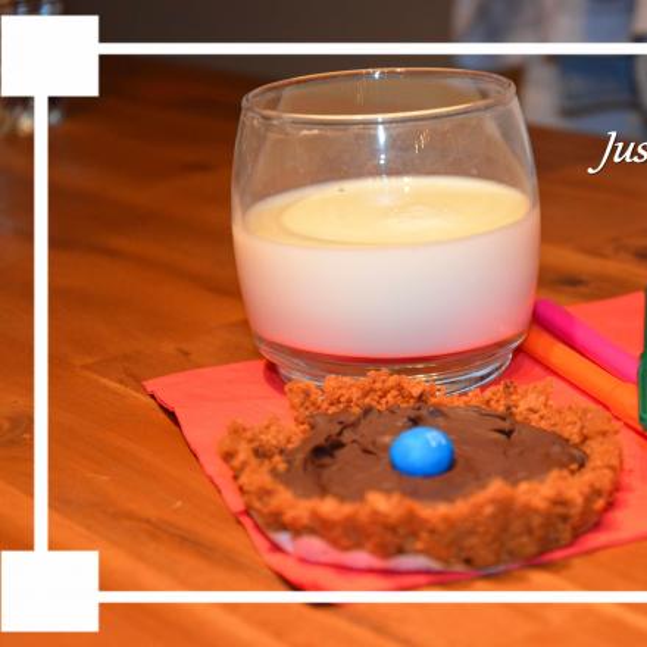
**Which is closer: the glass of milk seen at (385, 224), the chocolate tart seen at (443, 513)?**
The chocolate tart sits closer.

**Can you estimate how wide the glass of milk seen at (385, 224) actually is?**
Best guess: 75 mm.

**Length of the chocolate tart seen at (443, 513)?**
Looks like 80 mm.

